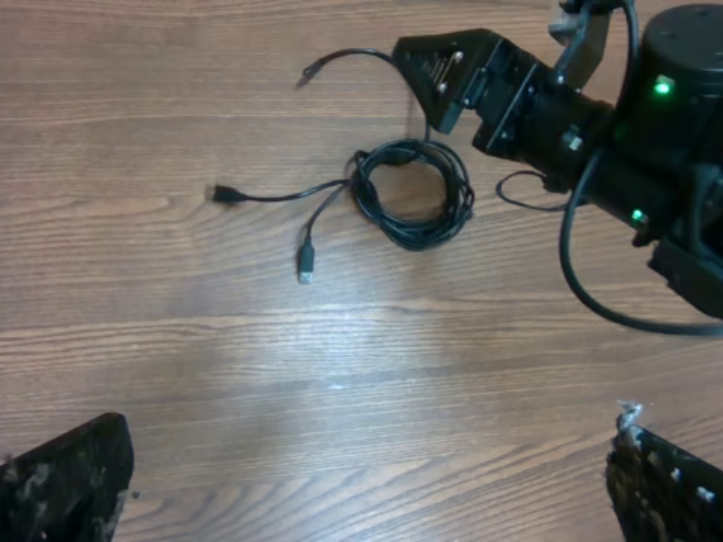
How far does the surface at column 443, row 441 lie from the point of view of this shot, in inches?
Somewhere near 19.7 inches.
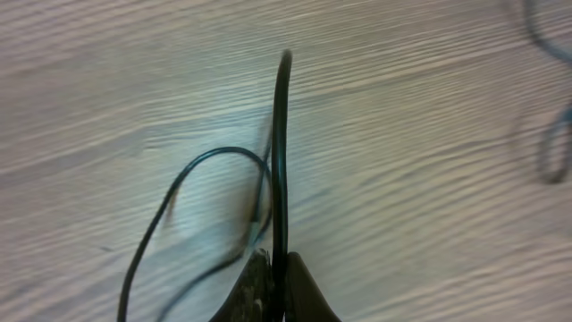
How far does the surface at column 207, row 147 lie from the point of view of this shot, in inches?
Somewhere near 10.5 inches.
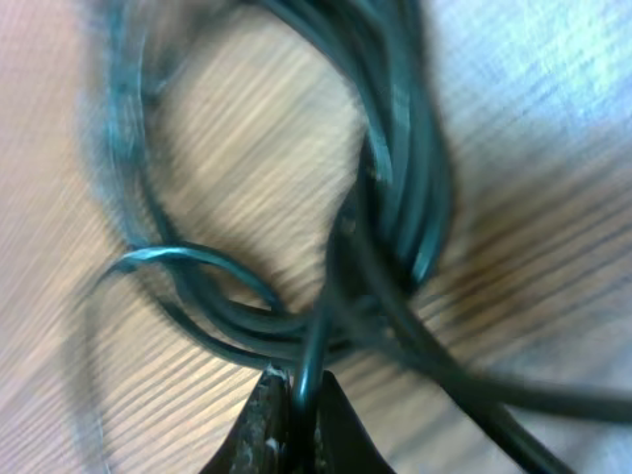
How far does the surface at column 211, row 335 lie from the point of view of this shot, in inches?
Somewhere near 5.9 inches.
